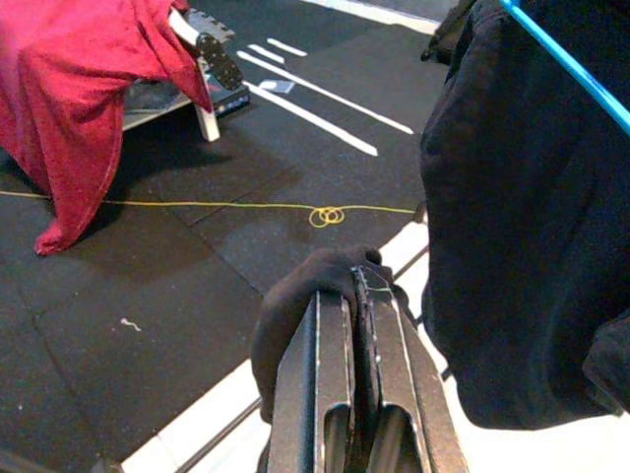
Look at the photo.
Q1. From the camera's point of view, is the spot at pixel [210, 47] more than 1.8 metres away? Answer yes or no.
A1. No.

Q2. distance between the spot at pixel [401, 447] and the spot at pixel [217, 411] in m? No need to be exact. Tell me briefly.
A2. They're about 0.88 metres apart.

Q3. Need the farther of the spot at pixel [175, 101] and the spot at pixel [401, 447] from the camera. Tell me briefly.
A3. Probably the spot at pixel [175, 101].

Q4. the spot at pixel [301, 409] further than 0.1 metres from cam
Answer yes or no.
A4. No.

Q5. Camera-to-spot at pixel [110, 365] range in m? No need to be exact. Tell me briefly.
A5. Roughly 0.90 metres.

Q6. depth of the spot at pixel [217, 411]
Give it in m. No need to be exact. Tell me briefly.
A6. Looks like 0.84 metres.

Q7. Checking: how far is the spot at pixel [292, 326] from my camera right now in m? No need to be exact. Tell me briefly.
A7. The depth is 0.10 metres.

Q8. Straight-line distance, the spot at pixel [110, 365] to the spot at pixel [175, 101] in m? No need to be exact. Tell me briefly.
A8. That's roughly 0.82 metres.

